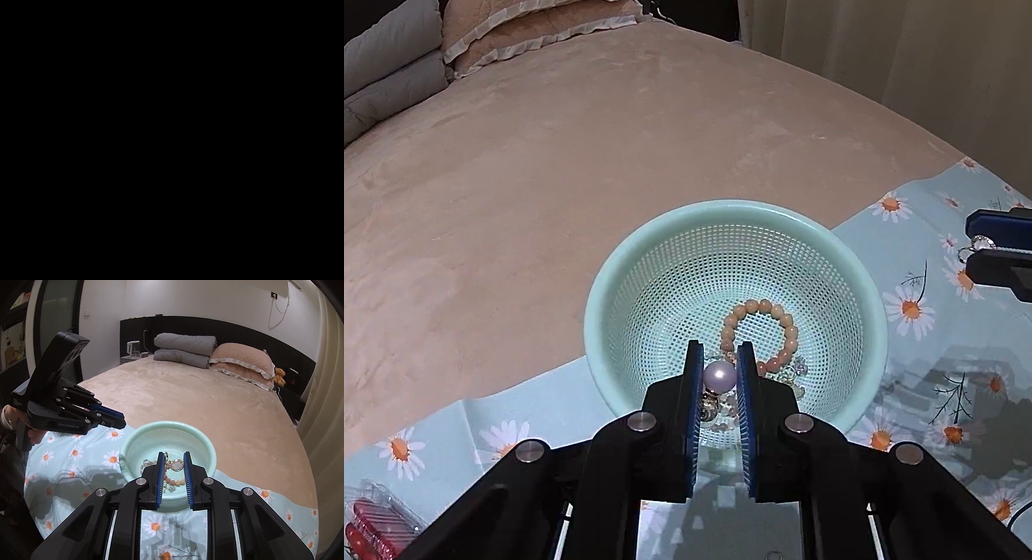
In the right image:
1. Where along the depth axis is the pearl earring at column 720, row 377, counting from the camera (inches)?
4.6in
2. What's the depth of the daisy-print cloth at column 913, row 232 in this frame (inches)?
14.3in
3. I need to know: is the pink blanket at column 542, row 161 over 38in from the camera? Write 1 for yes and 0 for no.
0
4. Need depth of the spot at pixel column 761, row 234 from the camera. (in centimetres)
30.3cm
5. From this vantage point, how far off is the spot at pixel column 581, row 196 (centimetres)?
42.3cm
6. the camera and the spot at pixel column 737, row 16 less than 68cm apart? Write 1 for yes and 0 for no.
0
